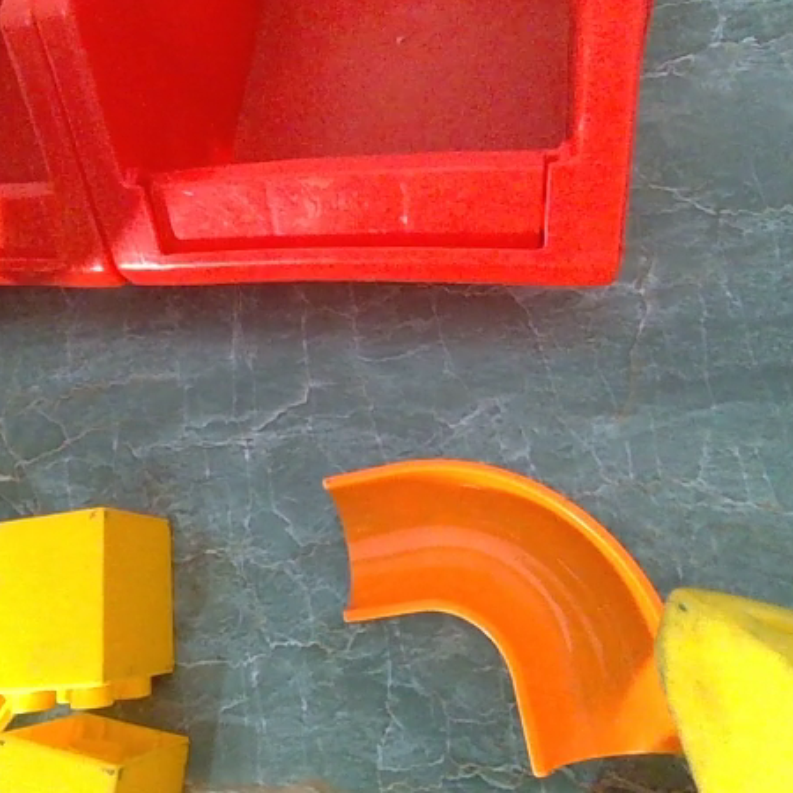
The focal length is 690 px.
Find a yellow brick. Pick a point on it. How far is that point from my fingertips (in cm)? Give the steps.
Where the fingertips would meet: at (311, 623), depth ≈ 9.3 cm
Yellow brick: at (81, 608), depth ≈ 15.3 cm
Ahead = object depth − fingertip depth = 15.3 − 9.3 = 6.0 cm
Right of the fingertips ≈ -5.1 cm
Down from the fingertips ≈ 1.9 cm
Distance = √(ahead² + right² + down²) = √(6.0² + (-5.1)² + 1.9²) = 8.1 cm
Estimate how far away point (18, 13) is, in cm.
14.9
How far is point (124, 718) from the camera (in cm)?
17.5
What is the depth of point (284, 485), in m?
0.180
